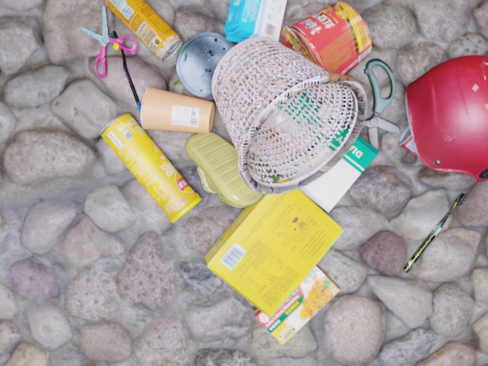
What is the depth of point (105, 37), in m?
0.86
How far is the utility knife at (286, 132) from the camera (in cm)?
88.4
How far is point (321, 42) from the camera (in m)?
0.76
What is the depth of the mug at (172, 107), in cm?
85.2
